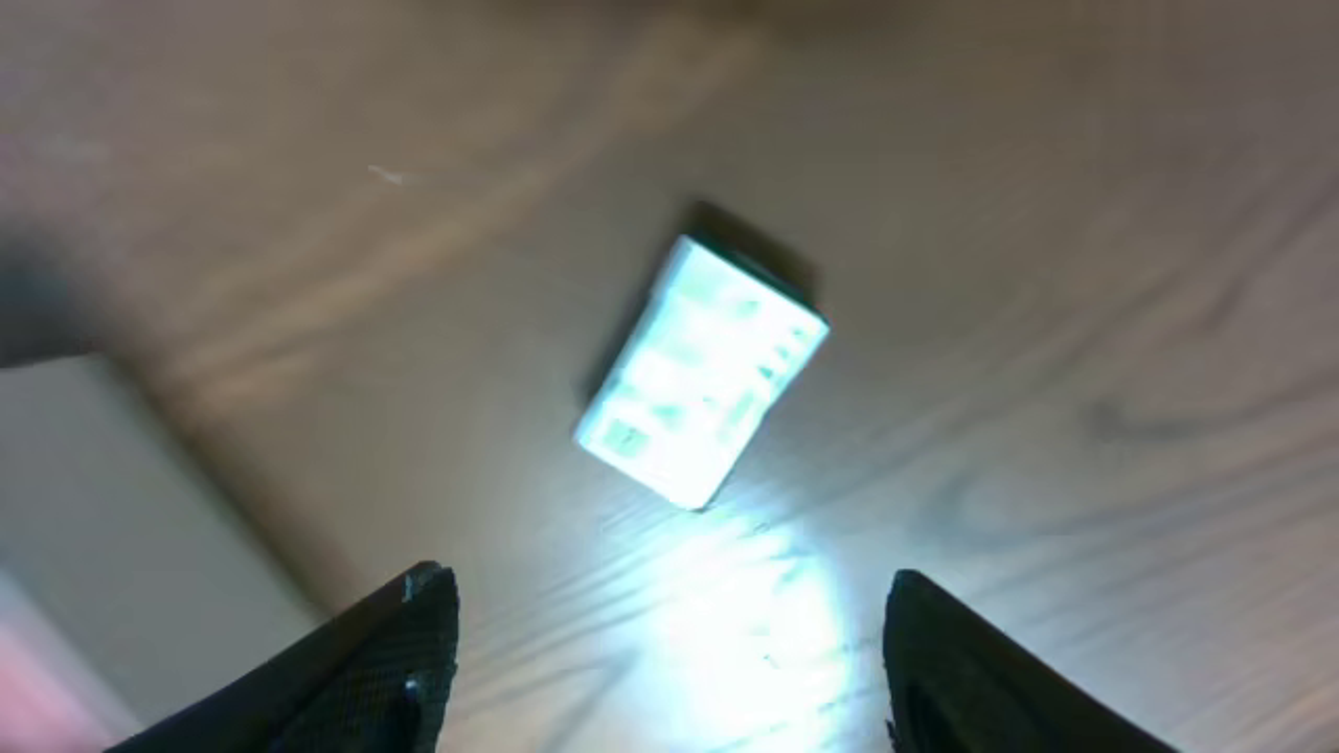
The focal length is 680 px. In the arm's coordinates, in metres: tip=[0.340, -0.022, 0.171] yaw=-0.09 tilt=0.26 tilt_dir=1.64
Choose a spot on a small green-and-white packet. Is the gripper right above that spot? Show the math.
Small green-and-white packet: pixel (704, 373)
Spot straight below the gripper: (683, 395)
Offset right in the image ≈ 0.007 m
Offset up in the image ≈ 0.009 m
Image right, in the arm's axes = (cos(yaw), sin(yaw)) = (cos(-0.09), sin(-0.09)) = (0.996, -0.090)
Image up, in the arm's axes = (-sin(yaw), cos(yaw)) = (0.090, 0.996)
Move = offset right × image right + offset up × image up = 0.007 × (0.996, -0.090) + 0.009 × (0.090, 0.996) = (0.008, 0.008) m
Goal = tip + move = (0.340, -0.022) + (0.008, 0.008) = (0.348, -0.014) m
Length of the move = √(0.008² + 0.008²) = 0.011 m
Lined up (within 0.02 m)? 0.011 < 0.02, so yes
